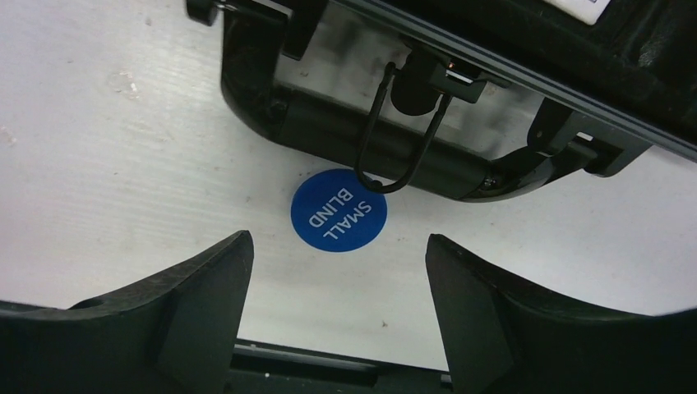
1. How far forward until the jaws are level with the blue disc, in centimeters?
2.9cm
